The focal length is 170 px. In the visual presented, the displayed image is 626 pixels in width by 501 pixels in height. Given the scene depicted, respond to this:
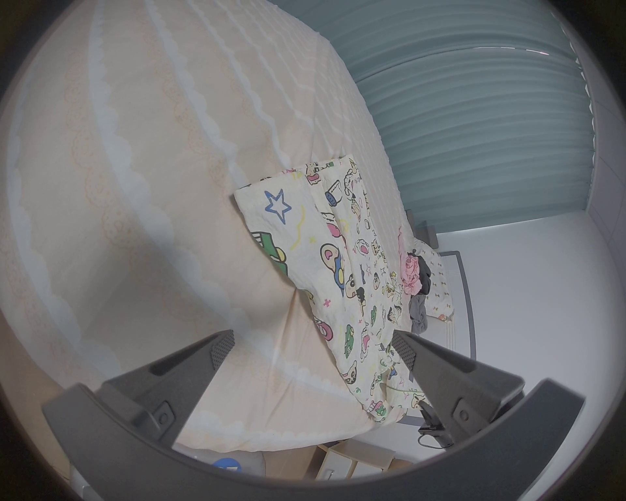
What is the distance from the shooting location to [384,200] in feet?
2.041

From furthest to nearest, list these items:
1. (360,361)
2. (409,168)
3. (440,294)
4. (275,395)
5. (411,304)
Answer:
(409,168) > (440,294) > (411,304) > (360,361) > (275,395)

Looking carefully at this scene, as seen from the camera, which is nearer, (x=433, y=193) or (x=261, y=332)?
(x=261, y=332)

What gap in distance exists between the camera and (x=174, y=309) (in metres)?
0.081

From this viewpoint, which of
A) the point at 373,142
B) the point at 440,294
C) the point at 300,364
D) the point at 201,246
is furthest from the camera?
the point at 440,294

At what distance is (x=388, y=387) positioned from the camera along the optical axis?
0.282 meters

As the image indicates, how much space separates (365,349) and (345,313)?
0.124 meters

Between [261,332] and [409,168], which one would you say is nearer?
[261,332]

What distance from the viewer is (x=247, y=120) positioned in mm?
141

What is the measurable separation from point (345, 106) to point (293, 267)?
0.561 m

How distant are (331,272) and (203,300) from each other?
10.7 centimetres

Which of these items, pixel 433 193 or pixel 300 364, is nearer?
pixel 300 364

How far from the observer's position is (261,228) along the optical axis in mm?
129

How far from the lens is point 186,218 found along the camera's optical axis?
93mm

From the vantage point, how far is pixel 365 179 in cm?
44.9

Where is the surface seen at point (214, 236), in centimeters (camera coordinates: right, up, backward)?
(-6.8, 1.0, -10.8)

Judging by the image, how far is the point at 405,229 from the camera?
1042 millimetres

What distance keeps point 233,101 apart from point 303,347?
0.862ft

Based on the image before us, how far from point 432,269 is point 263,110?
1504 millimetres

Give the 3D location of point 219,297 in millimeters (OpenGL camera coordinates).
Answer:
(-63, -32, -105)

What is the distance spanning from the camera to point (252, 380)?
11.1 centimetres

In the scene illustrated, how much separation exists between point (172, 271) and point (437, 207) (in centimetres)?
197.0

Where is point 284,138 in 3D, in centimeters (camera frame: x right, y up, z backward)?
(-3.5, 13.9, -18.5)
